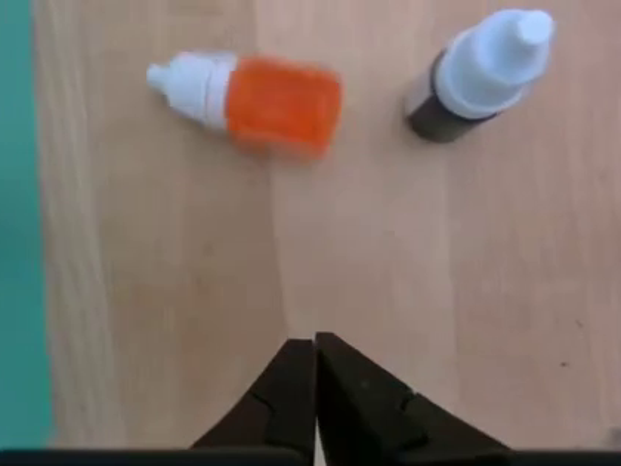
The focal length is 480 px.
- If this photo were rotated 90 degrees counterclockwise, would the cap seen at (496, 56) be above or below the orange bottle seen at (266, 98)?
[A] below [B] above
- B
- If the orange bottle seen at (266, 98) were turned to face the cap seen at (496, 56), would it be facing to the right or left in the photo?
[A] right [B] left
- A
